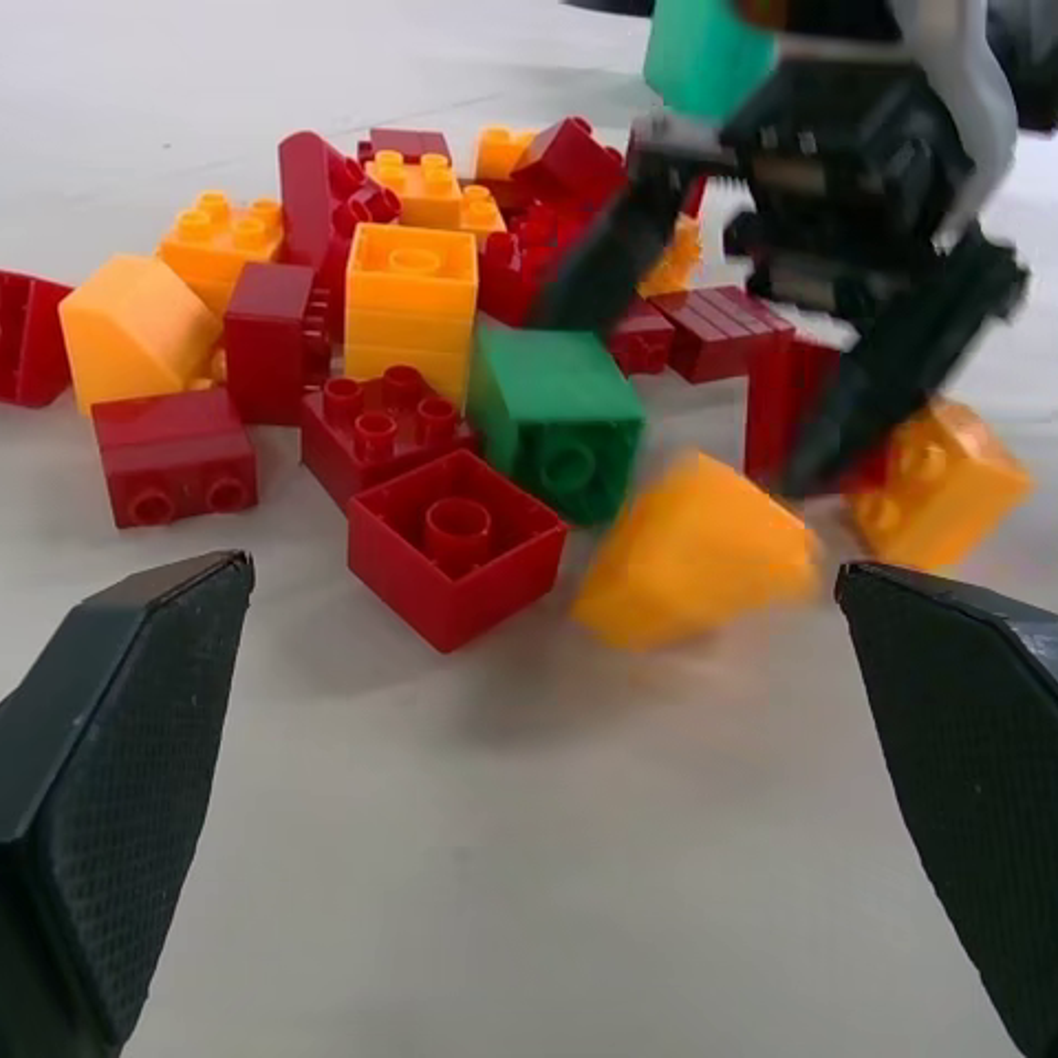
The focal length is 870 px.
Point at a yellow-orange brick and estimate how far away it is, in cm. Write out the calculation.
Position in the image: (955, 479)
Endpoints: (871, 548), (993, 436)
Size in pixels = sqrt((993 - 871)**2 + (548 - 436)**2) = 166 px
Physical size ~ 3.6 cm
Distance from the camera = focal length * physical size / size in pixels = 870 * 3.6 / 166 = 18.9 cm
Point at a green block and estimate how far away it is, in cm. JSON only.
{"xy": [554, 408], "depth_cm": 18.6}
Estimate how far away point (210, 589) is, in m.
0.089
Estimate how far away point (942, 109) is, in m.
0.179
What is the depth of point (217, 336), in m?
0.221
